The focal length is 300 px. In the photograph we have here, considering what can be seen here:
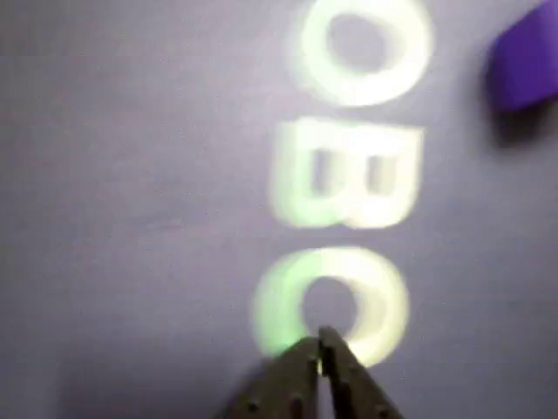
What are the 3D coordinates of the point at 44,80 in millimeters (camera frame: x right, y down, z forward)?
(-76, -44, 98)

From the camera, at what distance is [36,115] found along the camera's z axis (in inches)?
3.85

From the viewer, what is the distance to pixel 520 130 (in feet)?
0.415

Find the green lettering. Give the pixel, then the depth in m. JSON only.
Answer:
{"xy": [350, 188], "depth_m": 0.115}

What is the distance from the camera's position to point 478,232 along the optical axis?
0.123 m

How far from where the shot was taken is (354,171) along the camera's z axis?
4.55 inches

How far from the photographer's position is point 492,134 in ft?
0.408

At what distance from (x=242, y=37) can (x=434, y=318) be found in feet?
0.423

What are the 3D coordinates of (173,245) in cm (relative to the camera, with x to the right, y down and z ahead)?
(-3.6, 1.1, 10.4)

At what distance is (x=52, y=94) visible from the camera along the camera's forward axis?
99mm

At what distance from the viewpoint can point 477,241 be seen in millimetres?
123

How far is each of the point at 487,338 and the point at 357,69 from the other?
120mm

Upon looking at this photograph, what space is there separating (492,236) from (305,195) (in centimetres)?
8.0

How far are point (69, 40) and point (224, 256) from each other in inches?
3.49

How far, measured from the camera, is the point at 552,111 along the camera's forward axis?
129 mm
